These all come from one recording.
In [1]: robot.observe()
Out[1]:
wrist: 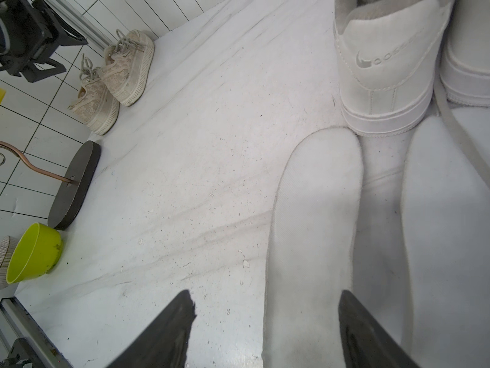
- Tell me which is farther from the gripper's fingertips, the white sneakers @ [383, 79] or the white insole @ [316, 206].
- The white sneakers.
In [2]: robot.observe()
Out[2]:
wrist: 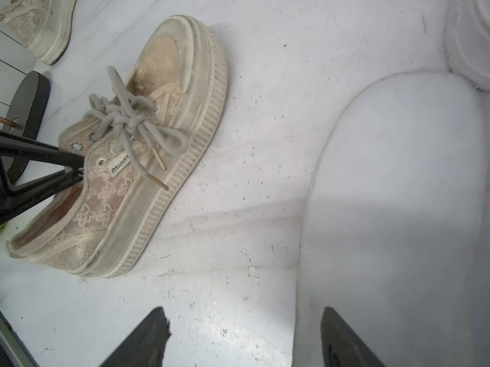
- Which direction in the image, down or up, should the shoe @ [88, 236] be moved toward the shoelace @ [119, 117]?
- Up.
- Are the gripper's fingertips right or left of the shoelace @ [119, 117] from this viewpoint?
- Right.
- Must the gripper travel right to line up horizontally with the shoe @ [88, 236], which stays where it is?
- Nope.
